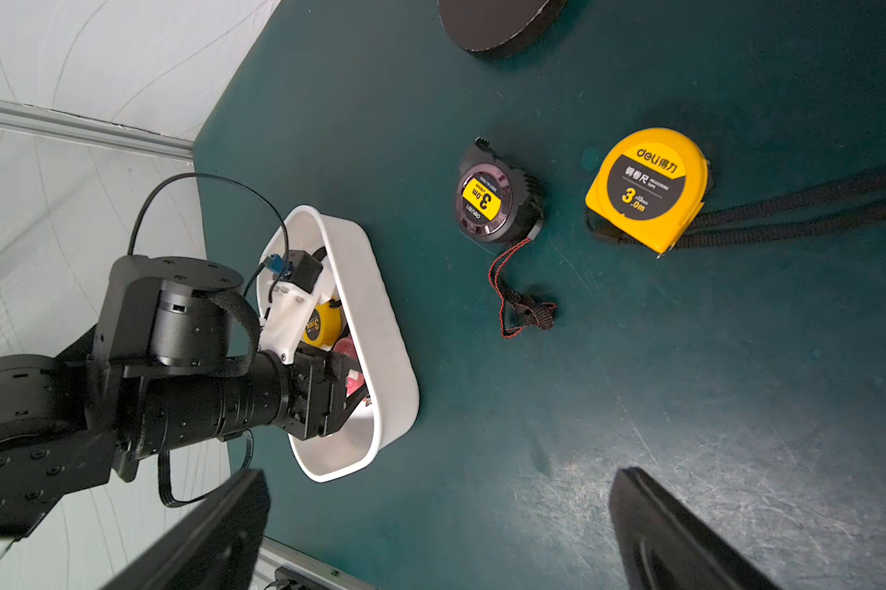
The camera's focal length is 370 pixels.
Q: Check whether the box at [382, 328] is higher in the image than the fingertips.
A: Yes.
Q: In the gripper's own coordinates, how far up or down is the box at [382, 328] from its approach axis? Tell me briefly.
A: You'd move 10.5 cm down.
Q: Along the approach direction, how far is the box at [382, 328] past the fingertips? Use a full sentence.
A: Moving straight along its axis, the tool tip reaches the level of the box at [382, 328] after 23.7 cm.
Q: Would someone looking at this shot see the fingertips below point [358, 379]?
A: Yes.
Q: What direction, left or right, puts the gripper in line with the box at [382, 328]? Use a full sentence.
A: From the hand's current position, the box at [382, 328] is to the left.
